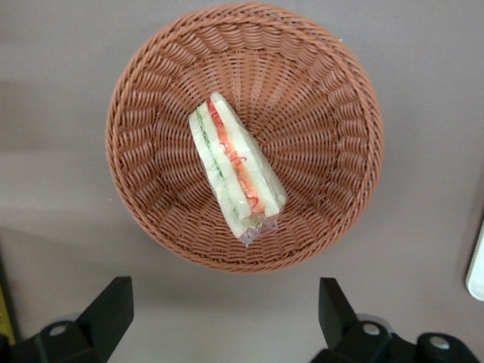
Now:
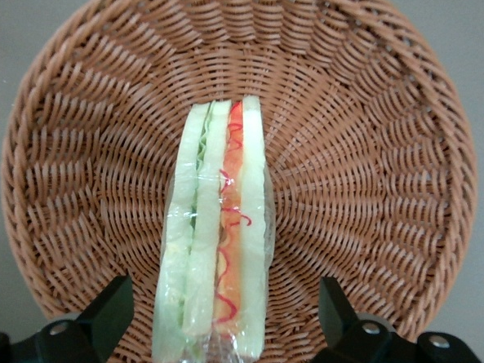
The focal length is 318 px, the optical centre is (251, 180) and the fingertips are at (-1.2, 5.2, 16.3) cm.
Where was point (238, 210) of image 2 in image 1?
[237, 156]
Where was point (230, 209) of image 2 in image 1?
[234, 158]
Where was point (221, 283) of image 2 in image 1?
[246, 192]
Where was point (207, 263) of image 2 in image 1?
[235, 187]
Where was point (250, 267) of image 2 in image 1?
[255, 178]
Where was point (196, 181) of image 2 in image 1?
[211, 155]
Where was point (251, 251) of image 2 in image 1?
[252, 171]
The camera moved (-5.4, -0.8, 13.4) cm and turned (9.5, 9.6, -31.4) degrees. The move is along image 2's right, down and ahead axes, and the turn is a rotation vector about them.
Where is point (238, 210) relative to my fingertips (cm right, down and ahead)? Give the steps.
Same point in image 1: (237, 156)
Lens distortion: small
Corrected for the turn = (237, 156) rotated by (-9.5, -9.6, 31.4) degrees = (186, 188)
Parallax in x = 186 - 238 = -52 px
Pixels from centre = 186 - 251 = -65 px
Depth = (focal length · move right - pixels from centre · move ahead) / parallax = (318 · (-5.4) - (-65) · 13.4) / (-52) = (-1717.2 - (-871)) / (-52) = -846.2 / (-52) = 16.3 cm
Right of the camera = (x - centre x) · depth / focal length = (238 - 251) · 16.3 / 318 = -0.7 cm
Down from the camera = (y - centre y) · depth / focal length = (210 - 180) · 16.3 / 318 = 1.5 cm
From the fingertips = (right, down, depth) - fingertips = (-0.7, 1.5, 16.3) - (-1.2, 5.2, 16.3) = (0.5, -3.7, 0.0) cm
Between the fingers? no
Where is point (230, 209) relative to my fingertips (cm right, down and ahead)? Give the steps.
Same point in image 1: (234, 158)
Lens distortion: small
Corrected for the turn = (234, 158) rotated by (-9.5, -9.6, 31.4) degrees = (182, 188)
Parallax in x = 182 - 230 = -48 px
Pixels from centre = 182 - 251 = -69 px
Depth = (focal length · move right - pixels from centre · move ahead) / parallax = (318 · (-5.4) - (-69) · 13.4) / (-48) = (-1717.2 - (-924.6)) / (-48) = -792.6 / (-48) = 16.5 cm
Right of the camera = (x - centre x) · depth / focal length = (230 - 251) · 16.5 / 318 = -1.1 cm
Down from the camera = (y - centre y) · depth / focal length = (209 - 180) · 16.5 / 318 = 1.5 cm
From the fingertips = (right, down, depth) - fingertips = (-1.1, 1.5, 16.5) - (-1.2, 5.2, 16.3) = (0.1, -3.7, 0.2) cm
Between the fingers? no
